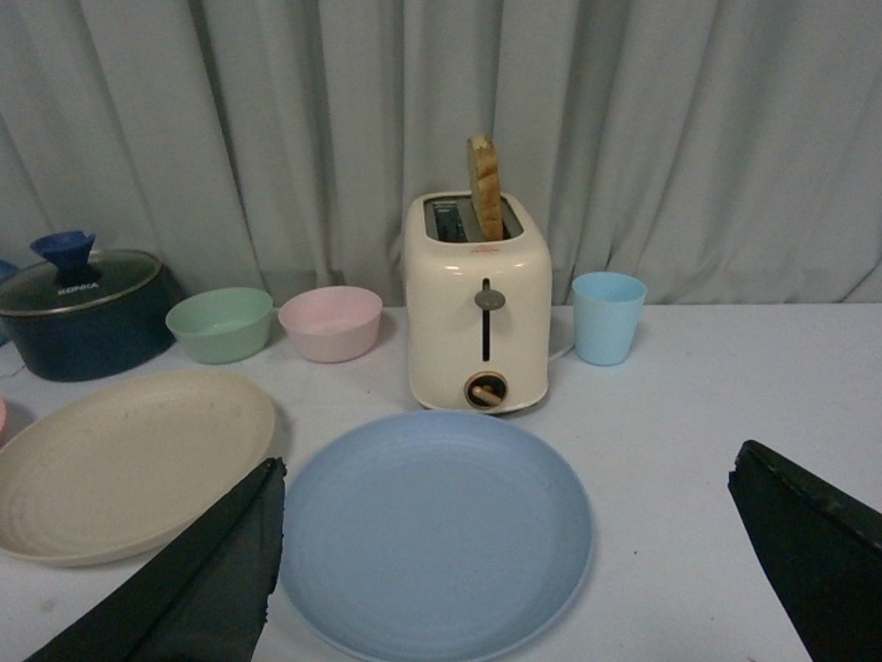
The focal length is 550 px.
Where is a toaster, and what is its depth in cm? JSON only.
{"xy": [476, 293], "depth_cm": 45.4}
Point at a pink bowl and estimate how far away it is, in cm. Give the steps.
Pixel: (345, 338)
Edge pixels: (281, 324), (378, 324)
Size in pixels = 378 - 281 = 97 px
Actual size ≈ 11.2 cm
Depth = focal length · actual size / size in pixels = 550 · 11.2 / 97 = 63.5 cm
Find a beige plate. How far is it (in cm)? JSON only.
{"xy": [108, 476], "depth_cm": 46.1}
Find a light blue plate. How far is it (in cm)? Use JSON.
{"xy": [438, 537], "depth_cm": 40.0}
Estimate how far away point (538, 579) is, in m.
0.365
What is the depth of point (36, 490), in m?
0.441
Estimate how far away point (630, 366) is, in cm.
60.3
